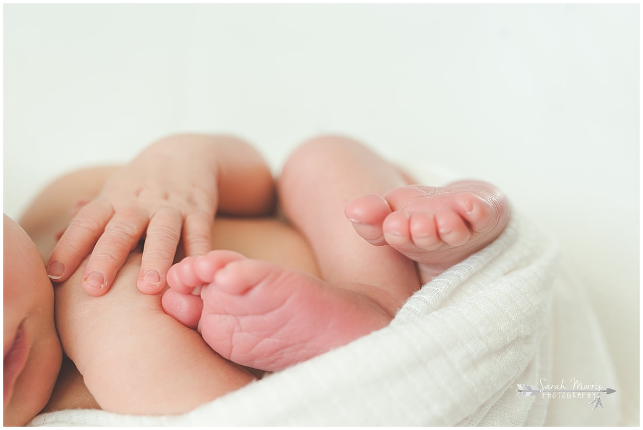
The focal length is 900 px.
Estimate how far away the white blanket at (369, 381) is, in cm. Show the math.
Edges: (36, 418), (621, 418)
Real size ≈ 16.4 cm
Size in the image = 621 - 36 = 585 px
Depth = focal length · real size / size in the image = 900 · 16.4 / 585 = 25.2 cm
